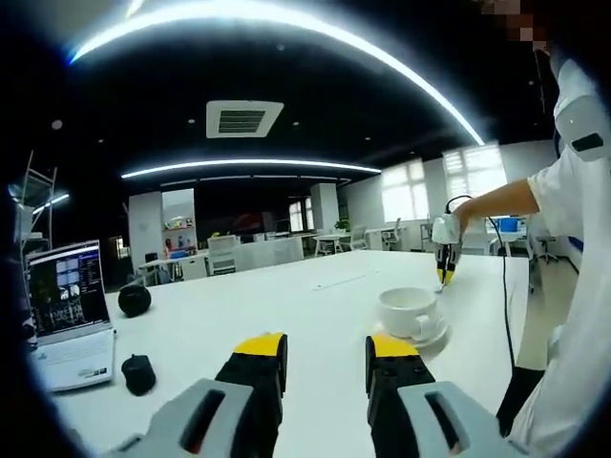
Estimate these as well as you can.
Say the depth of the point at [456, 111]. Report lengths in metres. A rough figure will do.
2.02
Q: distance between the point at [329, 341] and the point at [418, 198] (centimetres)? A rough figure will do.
501
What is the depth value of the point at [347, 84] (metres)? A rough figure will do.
1.83
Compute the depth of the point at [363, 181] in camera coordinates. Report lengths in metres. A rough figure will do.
5.73
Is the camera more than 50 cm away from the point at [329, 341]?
no
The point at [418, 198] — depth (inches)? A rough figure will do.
178
